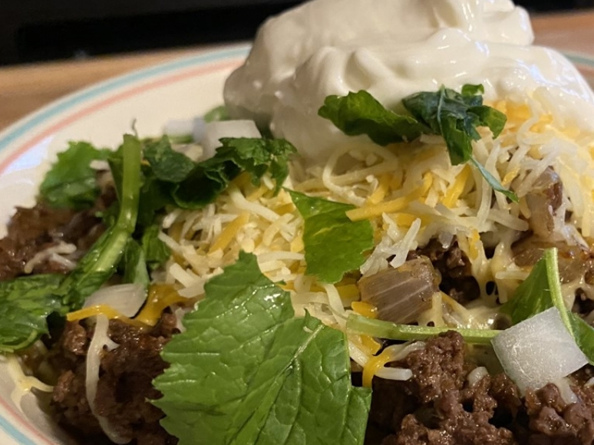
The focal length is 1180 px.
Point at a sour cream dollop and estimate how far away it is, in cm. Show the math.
Pixel: (396, 55)
Edge pixels: (228, 78), (558, 52)
Size in the image = sqrt((558 - 228)^2 + (78 - 52)^2) = 331 px
Physical size: about 7.8 cm
Distance = focal length * physical size / size in the image = 1180 * 7.8 / 331 = 27.8 cm
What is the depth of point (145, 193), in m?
0.275
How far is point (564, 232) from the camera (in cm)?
25.3
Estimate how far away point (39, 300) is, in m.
0.257
